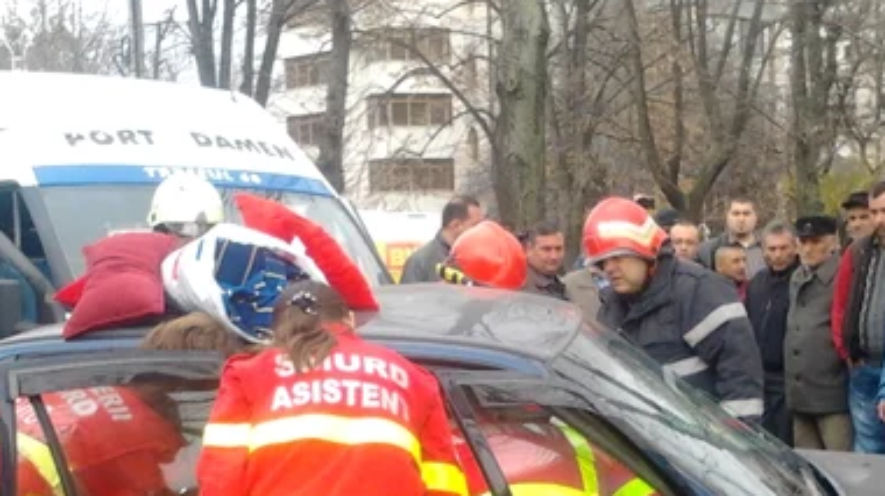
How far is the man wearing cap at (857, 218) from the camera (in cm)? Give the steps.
Edge pixels: (853, 191), (856, 241)
Physical size: about 27.8 cm
Size in the image = sqrt((856 - 853)^2 + (241 - 191)^2) = 50 px
Focal length: about 1460 px
Depth = focal length * physical size / size in the image = 1460 * 27.8 / 50 = 811.8 cm
